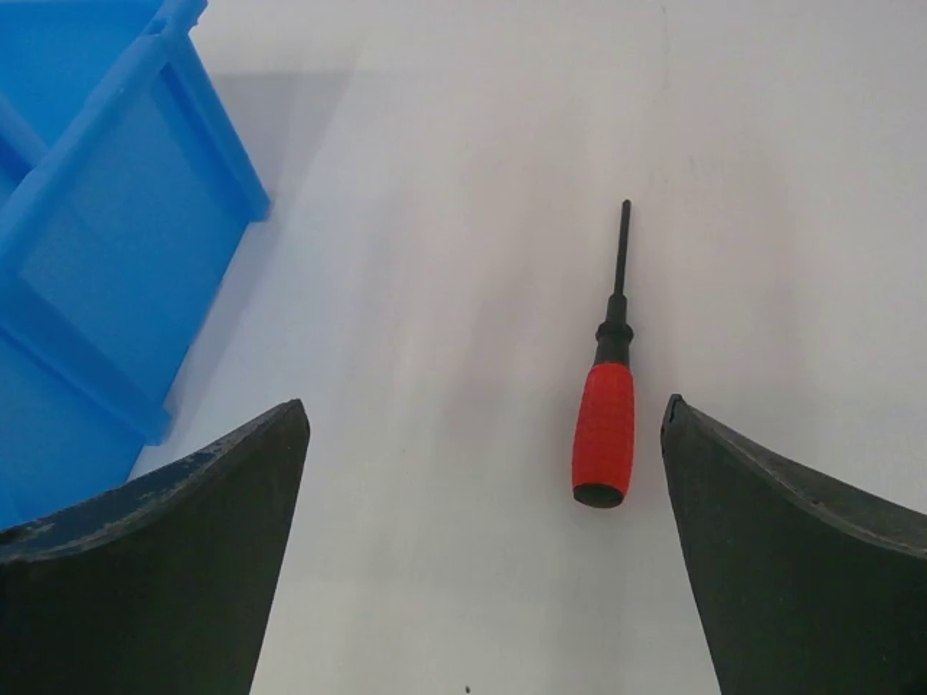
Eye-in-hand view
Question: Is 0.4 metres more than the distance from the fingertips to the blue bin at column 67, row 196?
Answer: Yes.

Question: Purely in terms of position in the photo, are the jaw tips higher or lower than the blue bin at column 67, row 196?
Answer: Lower.

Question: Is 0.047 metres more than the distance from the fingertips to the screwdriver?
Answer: No.

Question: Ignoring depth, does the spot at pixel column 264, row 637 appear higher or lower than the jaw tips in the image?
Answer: Lower.

